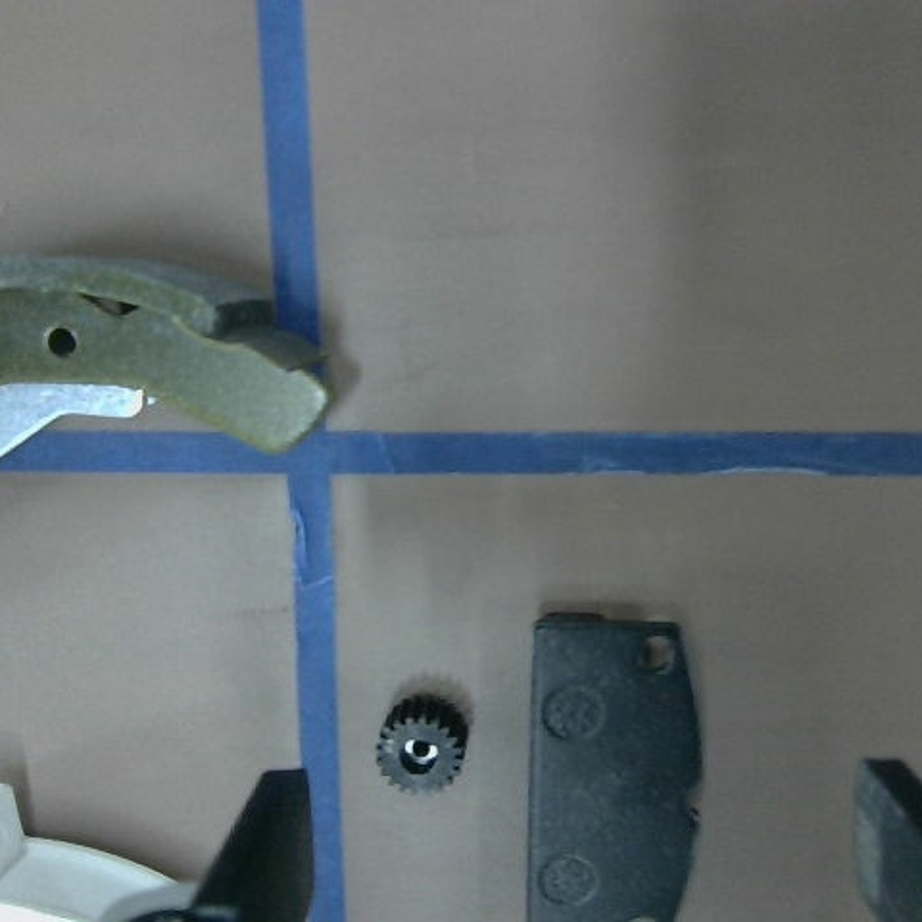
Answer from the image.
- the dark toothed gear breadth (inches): 0.8
